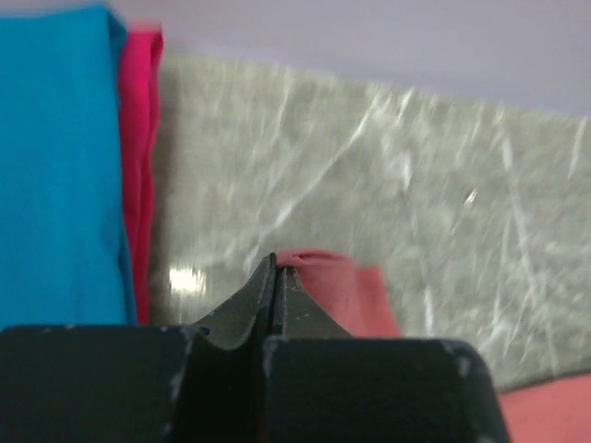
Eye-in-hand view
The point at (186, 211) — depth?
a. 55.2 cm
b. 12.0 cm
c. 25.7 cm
c. 25.7 cm
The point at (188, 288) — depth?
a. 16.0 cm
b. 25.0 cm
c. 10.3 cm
b. 25.0 cm
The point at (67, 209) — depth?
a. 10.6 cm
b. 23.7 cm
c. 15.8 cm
c. 15.8 cm
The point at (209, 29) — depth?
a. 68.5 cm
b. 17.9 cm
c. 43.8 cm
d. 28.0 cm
d. 28.0 cm
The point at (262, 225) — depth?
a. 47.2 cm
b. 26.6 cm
b. 26.6 cm
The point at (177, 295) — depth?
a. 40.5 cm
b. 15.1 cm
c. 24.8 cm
c. 24.8 cm
